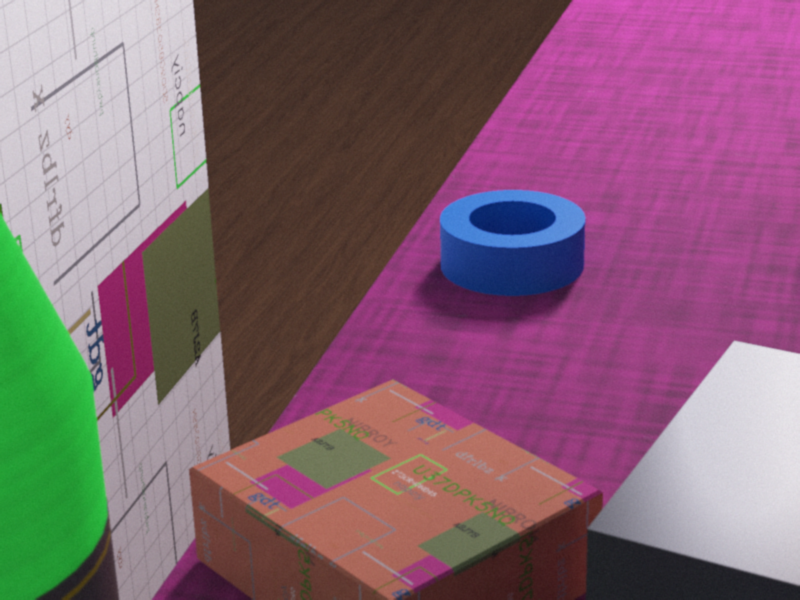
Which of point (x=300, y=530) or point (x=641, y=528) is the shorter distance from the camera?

Point (x=641, y=528).

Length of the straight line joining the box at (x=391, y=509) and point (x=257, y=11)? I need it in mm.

3732mm.

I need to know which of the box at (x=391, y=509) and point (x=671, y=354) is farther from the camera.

Point (x=671, y=354).

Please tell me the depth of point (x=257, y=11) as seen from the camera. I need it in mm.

4077mm.

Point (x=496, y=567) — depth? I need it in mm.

421mm.

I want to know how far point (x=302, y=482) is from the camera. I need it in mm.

447mm.

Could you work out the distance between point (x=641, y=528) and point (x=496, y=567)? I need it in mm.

96mm.

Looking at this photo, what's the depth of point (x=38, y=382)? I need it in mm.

255mm.

